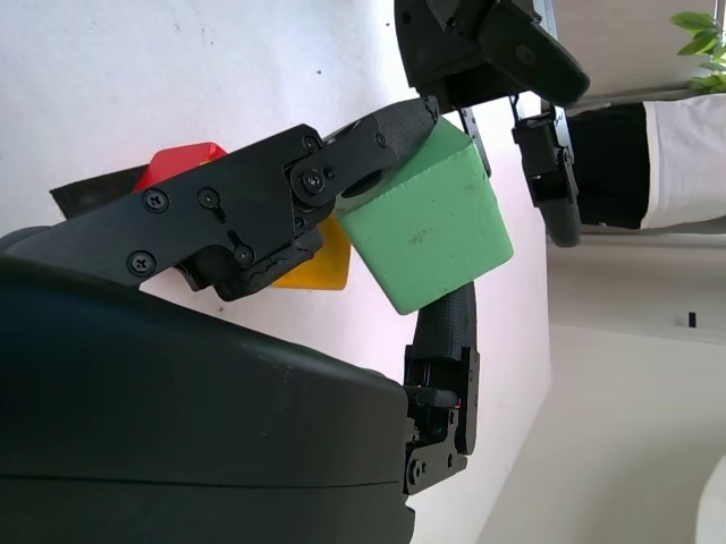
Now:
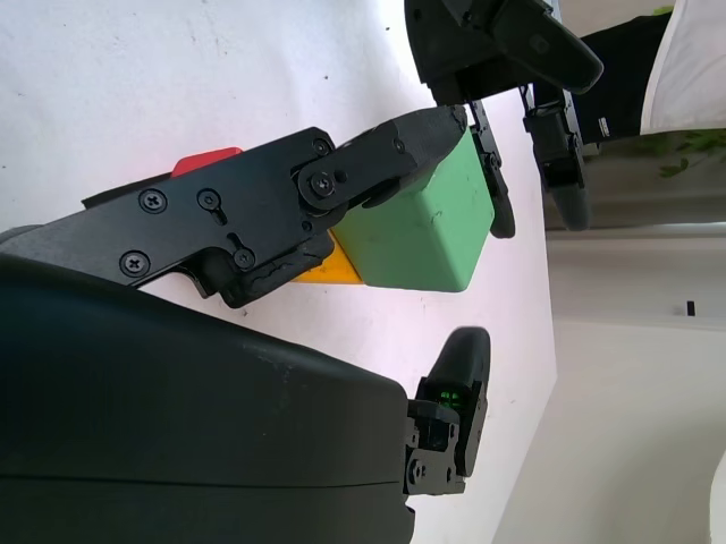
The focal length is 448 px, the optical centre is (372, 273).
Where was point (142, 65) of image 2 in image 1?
[120, 52]
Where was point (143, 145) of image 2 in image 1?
[119, 135]
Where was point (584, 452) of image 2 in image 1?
[576, 460]
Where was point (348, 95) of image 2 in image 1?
[342, 91]
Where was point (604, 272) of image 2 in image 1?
[606, 279]
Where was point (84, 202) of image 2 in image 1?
[53, 192]
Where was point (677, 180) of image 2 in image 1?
hidden
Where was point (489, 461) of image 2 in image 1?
[476, 466]
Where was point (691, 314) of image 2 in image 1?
[692, 325]
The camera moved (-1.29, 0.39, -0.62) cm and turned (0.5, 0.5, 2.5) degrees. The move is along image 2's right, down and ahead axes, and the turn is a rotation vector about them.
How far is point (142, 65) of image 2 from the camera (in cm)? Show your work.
In image 1: (120, 52)
Lens distortion: small
Without the rotation = (120, 52) rotated by (-0.5, -0.5, -2.5) degrees = (107, 67)
Disparity in x = 107 − 142 = -35 px
Pixels from centre = 107 − 372 = -265 px
Depth = (focal length × move right − pixels from centre × move ahead) / disparity = (448 × (-1.29) − (-265) × (-0.62)) / (-35) = (-577.92 − 164.3) / (-35) = -742.22 / (-35) = 21.2 cm
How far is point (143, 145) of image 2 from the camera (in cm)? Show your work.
In image 1: (119, 135)
Lens distortion: small
Without the rotation = (119, 135) rotated by (-0.5, -0.5, -2.5) degrees = (109, 150)
Disparity in x = 109 − 143 = -34 px
Pixels from centre = 109 − 372 = -263 px
Depth = (focal length × move right − pixels from centre × move ahead) / disparity = (448 × (-1.29) − (-263) × (-0.62)) / (-34) = (-577.92 − 163.06) / (-34) = -740.98 / (-34) = 21.8 cm
